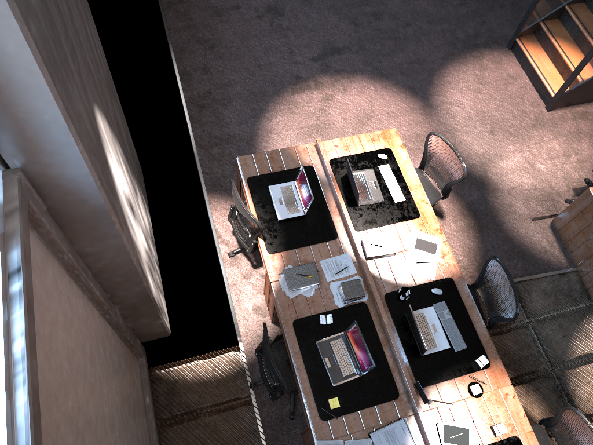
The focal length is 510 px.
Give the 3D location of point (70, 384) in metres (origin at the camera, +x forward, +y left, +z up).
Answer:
(2.47, 1.09, -0.78)

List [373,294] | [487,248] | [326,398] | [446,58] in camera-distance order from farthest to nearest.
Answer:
[446,58] > [487,248] > [373,294] > [326,398]

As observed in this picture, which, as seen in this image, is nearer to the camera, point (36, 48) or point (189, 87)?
point (36, 48)

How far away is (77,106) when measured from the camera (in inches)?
91.2

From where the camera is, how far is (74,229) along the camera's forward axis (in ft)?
9.02

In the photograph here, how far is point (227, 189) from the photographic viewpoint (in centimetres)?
579

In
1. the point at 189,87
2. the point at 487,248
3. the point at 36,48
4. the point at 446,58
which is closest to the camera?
the point at 36,48

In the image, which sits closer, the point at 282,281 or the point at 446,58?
the point at 282,281

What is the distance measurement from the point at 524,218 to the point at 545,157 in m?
1.00

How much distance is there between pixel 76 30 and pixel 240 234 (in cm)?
262

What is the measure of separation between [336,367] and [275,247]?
1192 mm

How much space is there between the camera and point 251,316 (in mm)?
5134

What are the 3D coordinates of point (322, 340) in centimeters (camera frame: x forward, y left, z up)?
(432, -22, -99)

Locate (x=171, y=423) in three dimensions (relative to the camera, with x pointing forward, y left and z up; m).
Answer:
(4.63, 1.13, -1.81)

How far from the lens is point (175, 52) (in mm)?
6660

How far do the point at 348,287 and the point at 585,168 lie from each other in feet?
12.7

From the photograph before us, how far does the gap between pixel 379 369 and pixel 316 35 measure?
15.5 feet

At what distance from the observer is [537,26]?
7.01 meters

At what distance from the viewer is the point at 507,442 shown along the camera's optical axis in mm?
4088

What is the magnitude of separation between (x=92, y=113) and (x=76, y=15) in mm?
637

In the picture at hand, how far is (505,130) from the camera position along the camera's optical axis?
6551 millimetres

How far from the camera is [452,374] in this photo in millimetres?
4306

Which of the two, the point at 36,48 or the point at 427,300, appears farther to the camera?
the point at 427,300
